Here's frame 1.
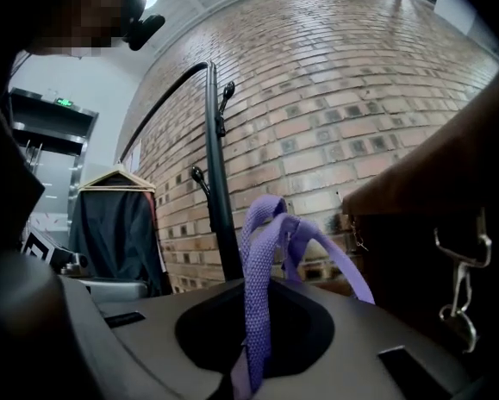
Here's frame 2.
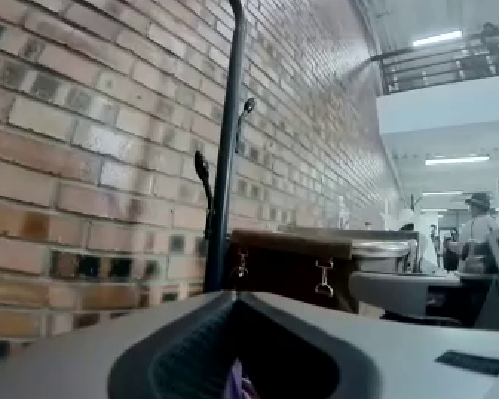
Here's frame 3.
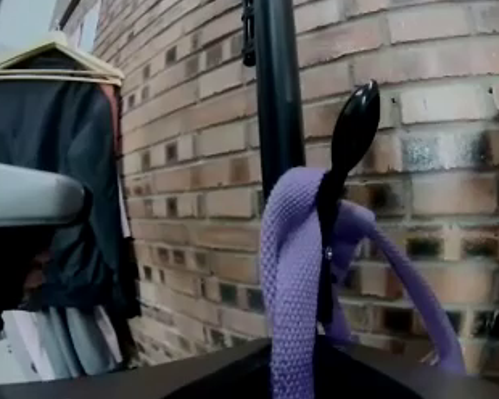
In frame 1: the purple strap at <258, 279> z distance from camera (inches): 3.1
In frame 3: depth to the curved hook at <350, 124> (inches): 4.1
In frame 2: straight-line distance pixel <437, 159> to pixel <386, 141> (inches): 76.2
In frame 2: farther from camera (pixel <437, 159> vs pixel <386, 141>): pixel <437, 159>
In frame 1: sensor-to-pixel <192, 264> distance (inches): 20.2
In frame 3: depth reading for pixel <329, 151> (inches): 13.5
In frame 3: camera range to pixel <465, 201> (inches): 9.2
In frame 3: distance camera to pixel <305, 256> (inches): 3.5
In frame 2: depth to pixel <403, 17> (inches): 138.4
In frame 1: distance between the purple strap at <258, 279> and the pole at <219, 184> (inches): 4.9
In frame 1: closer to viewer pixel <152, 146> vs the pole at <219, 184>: pole at <219, 184>
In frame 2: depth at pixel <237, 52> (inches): 13.7
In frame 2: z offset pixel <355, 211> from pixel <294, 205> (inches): 31.1
